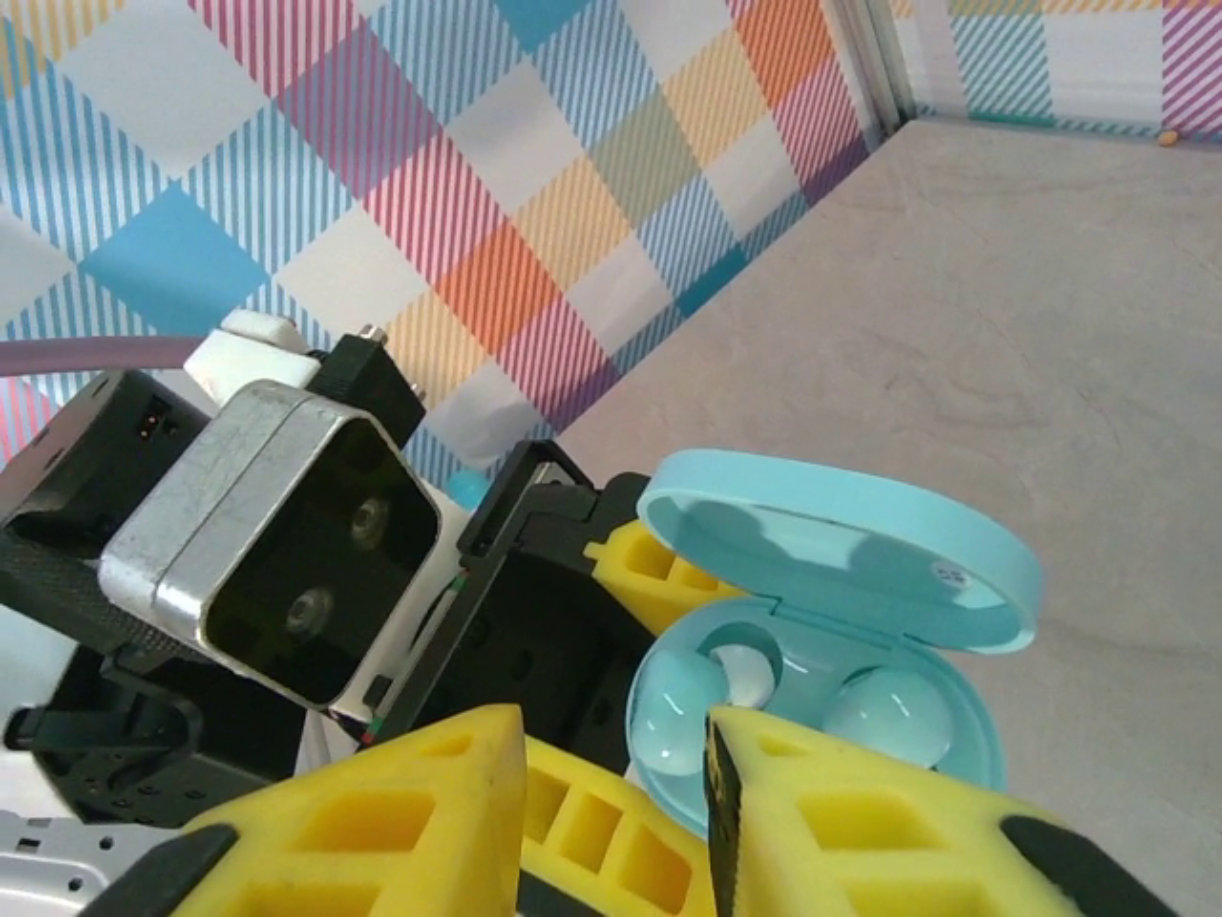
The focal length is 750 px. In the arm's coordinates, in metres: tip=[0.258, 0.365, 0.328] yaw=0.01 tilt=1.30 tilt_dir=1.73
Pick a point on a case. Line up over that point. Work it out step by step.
Case: at (821, 705)
Going straight down, the gripper lands: below the picture
Gap right in the picture ~ 0.019 m
Gap up in the picture ~ 0.018 m
Picture right, in the arm's axes = (cos(yaw), sin(yaw)) = (cos(0.01), sin(0.01)) = (1.000, 0.010)
Picture up, in the arm's axes = (-sin(yaw), cos(yaw)) = (-0.010, 1.000)
Move = gap right * picture right + gap up * picture up = 0.019 * (1.000, 0.010) + 0.018 * (-0.010, 1.000) = (0.019, 0.018) m
Goal = tip + move = (0.258, 0.365) + (0.019, 0.018) = (0.277, 0.383) m
Distance to move = sqrt(0.019**2 + 0.018**2) = 0.026 m
Already lined up (within 0.02 m)? 0.026 >= 0.02, so no
